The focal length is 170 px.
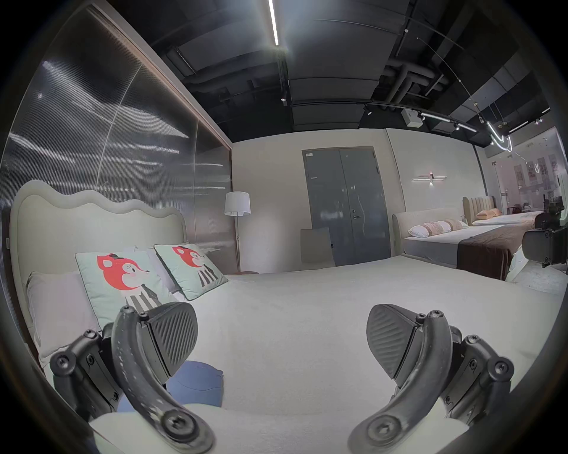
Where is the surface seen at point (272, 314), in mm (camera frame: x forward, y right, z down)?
(598, -49, 342)

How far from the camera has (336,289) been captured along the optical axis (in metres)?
0.780

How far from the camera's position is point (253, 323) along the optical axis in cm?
53.0

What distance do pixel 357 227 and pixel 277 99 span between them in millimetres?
3165

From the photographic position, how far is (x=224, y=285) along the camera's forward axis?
1.045 m

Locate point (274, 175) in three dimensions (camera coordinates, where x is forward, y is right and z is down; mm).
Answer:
(2957, -173, -926)

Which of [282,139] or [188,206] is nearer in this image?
[188,206]

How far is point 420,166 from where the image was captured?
8.757 ft

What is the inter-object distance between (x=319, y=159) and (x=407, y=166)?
1.867 m

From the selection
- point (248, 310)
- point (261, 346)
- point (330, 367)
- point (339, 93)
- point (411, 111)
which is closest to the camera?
point (330, 367)

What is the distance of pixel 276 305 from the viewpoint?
2.221 feet

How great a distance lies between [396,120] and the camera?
2792mm

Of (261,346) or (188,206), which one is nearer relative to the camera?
(261,346)

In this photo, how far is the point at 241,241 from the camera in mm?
2893

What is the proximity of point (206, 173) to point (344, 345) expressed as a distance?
95.38 inches

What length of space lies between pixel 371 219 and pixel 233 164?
2794 mm

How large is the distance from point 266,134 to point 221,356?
11.358ft

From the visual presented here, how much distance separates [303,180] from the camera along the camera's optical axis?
291.4cm

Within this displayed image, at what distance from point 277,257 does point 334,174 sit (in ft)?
5.881

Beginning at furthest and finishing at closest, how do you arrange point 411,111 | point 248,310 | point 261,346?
1. point 411,111
2. point 248,310
3. point 261,346

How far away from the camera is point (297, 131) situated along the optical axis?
9.712 feet

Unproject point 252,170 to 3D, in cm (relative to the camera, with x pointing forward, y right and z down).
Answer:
(300.1, -60.4, -105.0)

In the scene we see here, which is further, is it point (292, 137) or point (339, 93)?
point (292, 137)
